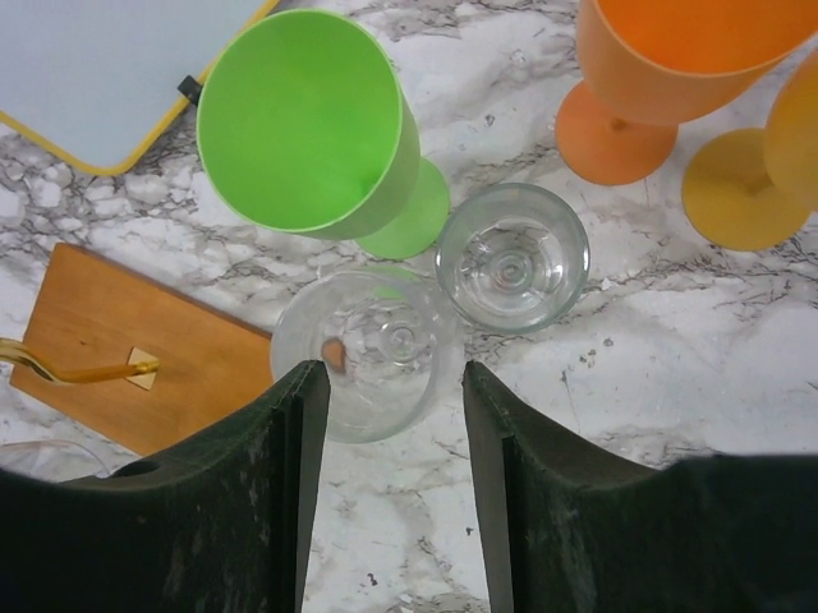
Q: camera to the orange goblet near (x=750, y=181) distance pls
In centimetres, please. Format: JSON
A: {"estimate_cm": 30.0}
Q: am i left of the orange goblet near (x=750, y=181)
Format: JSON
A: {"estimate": true}
